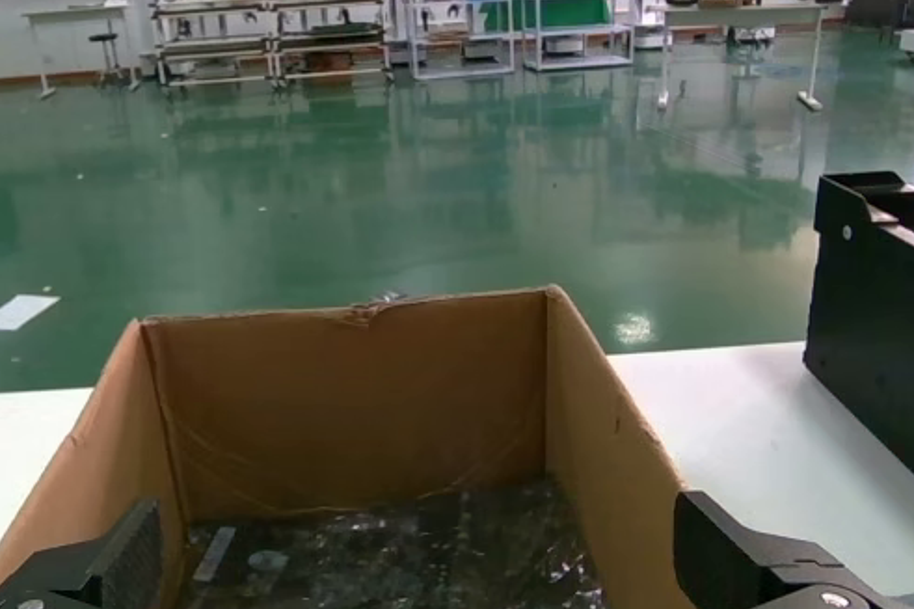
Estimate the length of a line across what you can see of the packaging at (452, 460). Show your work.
Actual size ≈ 24.9 cm
Edges: (65, 440), (677, 473)
Apparent size = √((677 − 65)² + (473 − 440)²) = 613 px
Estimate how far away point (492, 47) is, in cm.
669.9
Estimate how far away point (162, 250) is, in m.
3.055
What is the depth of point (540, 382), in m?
0.432
